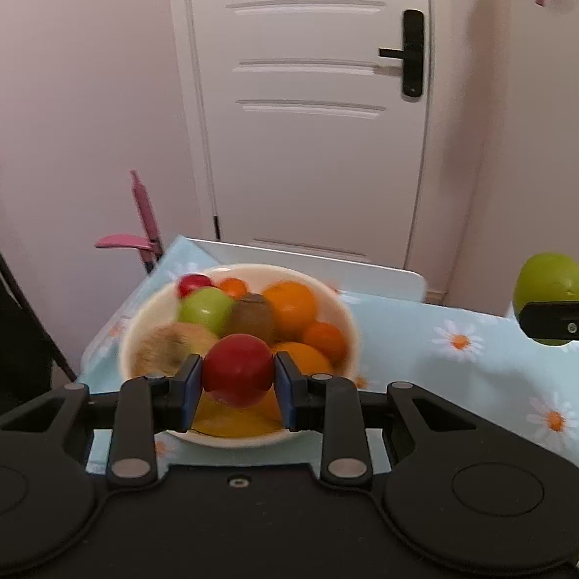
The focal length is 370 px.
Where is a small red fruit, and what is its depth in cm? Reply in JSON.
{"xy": [238, 370], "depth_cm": 14.2}
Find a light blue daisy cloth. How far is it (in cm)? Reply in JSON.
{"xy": [544, 393], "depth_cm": 24.7}
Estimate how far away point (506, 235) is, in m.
0.72
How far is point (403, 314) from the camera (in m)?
0.35
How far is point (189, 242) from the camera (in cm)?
41.0
